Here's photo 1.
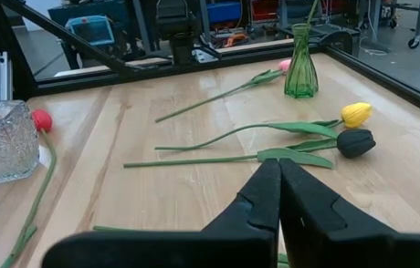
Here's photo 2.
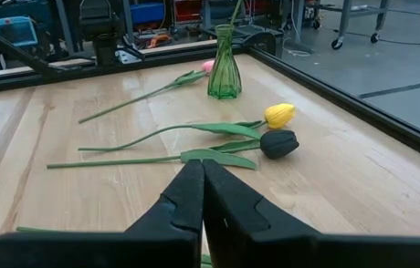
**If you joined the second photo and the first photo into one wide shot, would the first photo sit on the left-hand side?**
yes

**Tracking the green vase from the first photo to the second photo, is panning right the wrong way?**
yes

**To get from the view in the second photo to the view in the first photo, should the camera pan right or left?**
left

